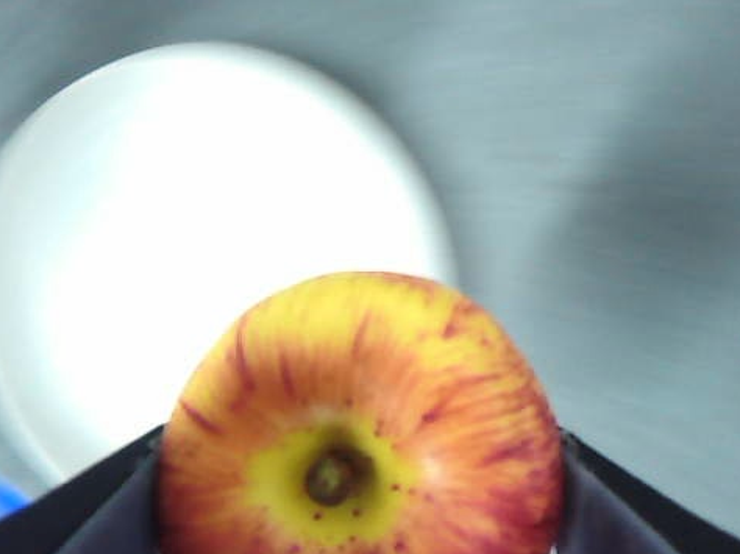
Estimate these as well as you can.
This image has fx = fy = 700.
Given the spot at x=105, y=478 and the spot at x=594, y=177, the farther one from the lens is the spot at x=594, y=177.
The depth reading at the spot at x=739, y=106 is 26.3cm.
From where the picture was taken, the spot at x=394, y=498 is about 10.5cm away.
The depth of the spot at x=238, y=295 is 30.4cm.
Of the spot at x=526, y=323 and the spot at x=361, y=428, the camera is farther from the spot at x=526, y=323.
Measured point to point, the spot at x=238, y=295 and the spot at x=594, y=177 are 15.4cm apart.
